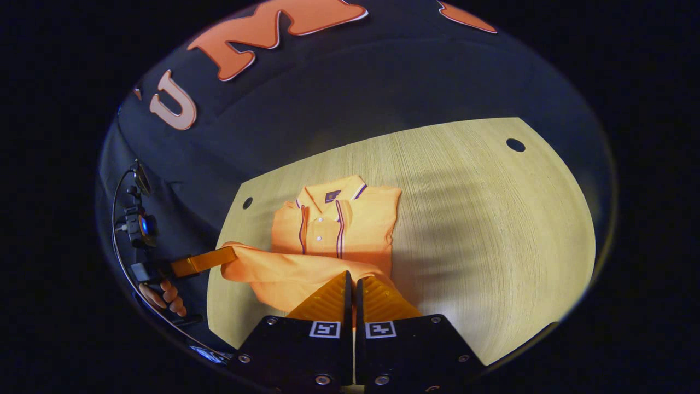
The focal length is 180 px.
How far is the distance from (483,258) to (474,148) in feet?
1.032

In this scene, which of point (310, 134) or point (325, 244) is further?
point (310, 134)

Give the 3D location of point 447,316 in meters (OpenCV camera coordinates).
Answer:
(0.157, 0.212, 0.193)

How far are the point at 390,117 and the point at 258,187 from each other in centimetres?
57.0

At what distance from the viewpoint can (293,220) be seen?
0.444 meters

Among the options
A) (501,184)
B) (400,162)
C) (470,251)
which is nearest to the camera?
(470,251)

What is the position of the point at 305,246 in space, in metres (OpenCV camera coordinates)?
(-0.106, 0.118, 0.383)

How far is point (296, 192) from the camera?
528 mm

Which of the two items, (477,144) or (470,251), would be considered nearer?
(470,251)

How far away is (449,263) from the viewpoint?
0.250 meters

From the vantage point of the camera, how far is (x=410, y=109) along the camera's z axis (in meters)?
0.378

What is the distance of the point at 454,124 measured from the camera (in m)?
0.433

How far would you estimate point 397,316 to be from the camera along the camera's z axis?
79mm

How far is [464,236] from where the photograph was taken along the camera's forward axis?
0.866ft

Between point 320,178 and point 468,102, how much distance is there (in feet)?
1.673

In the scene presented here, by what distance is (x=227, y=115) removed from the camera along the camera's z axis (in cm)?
36.2

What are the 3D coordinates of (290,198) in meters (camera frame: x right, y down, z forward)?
(-0.187, -0.009, 0.520)

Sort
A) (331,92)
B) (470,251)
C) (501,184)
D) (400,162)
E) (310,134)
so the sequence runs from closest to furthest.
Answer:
(470,251) < (501,184) < (331,92) < (400,162) < (310,134)

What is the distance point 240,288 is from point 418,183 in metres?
0.586

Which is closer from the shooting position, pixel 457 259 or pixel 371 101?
pixel 457 259

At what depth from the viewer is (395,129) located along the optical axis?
46.6cm

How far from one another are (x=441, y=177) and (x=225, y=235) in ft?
2.537

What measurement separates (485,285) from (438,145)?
396 mm
